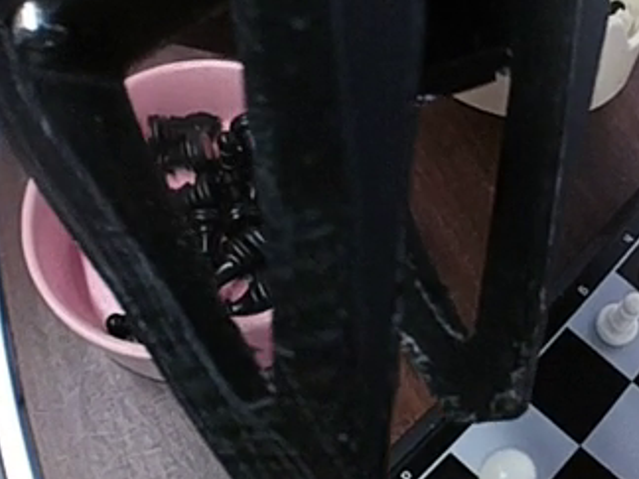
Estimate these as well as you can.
**What distance separates the spot at 614,343 from the camera (millimetres)? No need to be exact.**
221 millimeters

**How far off is the spot at 310,251 from whoever took this picture (millimetres)? No need to be exact.**
59 millimeters

**Let me know the depth of the spot at 482,166. Give it in millimetres. No need to be exact.**
284 millimeters

**Which is farther out, the spot at 281,345 or the spot at 40,237?**
the spot at 40,237

**Could you estimate how far the spot at 190,409 is from the camera (millimetres)? No need to be exact.**
75 millimeters

**So how far away from us is the spot at 160,347 in this picture (millimetres)? No need to be exact.**
75 millimeters

**Distance from the spot at 310,251 to the spot at 160,347 (millimetres)? No need to be exact.**
26 millimeters

